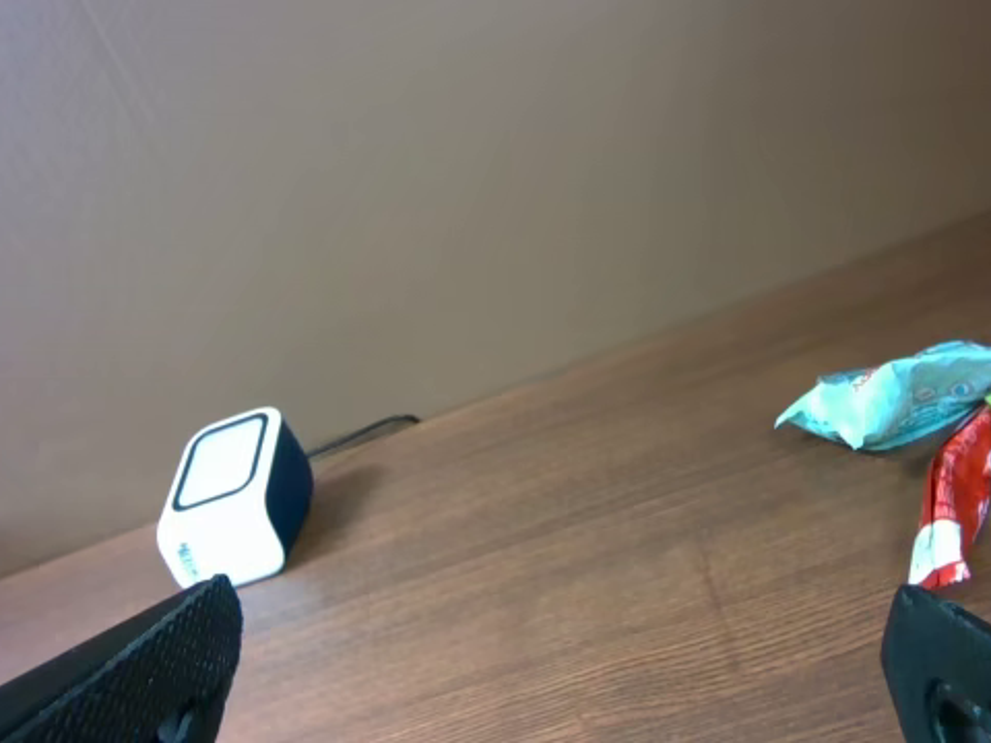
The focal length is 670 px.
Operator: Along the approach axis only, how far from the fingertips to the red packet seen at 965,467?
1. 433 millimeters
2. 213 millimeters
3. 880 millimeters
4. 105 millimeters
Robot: 2.
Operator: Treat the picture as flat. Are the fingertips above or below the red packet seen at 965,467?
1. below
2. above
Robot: 1.
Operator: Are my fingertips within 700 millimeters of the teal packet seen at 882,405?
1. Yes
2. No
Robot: 1.
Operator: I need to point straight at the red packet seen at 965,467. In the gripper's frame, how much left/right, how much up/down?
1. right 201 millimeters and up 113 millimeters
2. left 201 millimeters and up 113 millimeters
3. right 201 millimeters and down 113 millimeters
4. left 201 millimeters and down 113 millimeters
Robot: 3.
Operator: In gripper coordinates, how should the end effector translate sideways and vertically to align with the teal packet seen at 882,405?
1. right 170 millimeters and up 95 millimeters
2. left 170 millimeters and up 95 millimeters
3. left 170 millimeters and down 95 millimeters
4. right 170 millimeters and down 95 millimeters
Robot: 4.
